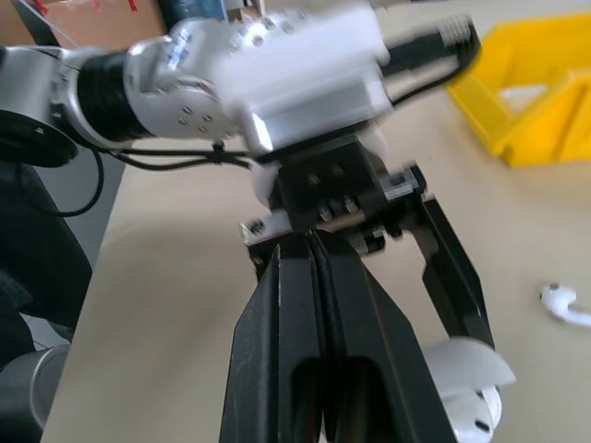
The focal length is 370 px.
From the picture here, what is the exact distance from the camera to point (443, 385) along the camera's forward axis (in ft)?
0.323

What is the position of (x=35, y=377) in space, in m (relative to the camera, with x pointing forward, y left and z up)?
(0.315, 0.225, -0.136)

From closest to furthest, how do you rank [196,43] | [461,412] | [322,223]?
[461,412]
[322,223]
[196,43]

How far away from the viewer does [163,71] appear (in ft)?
0.673

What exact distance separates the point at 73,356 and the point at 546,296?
28.3cm

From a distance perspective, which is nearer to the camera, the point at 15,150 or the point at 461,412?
the point at 461,412

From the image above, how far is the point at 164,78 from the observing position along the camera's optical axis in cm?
20.5

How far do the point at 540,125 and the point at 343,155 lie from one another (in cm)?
21.8

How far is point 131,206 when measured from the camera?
0.325 meters

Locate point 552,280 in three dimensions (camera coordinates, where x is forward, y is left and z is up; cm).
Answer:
(21.1, -15.3, -3.4)

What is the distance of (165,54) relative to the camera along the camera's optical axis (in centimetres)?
20.8

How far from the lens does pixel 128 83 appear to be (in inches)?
8.53

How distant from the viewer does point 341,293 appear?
6.6 centimetres

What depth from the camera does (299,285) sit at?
69 millimetres

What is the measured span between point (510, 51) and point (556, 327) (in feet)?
0.870

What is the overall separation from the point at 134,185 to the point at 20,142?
112 mm

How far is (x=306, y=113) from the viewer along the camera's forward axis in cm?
10.2

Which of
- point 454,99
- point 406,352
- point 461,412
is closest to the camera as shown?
point 406,352

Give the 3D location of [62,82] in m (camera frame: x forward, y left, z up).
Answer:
(0.235, 0.150, 0.092)

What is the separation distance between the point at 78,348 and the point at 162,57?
0.612 ft

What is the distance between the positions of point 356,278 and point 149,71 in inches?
7.78

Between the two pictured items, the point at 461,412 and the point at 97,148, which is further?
the point at 97,148
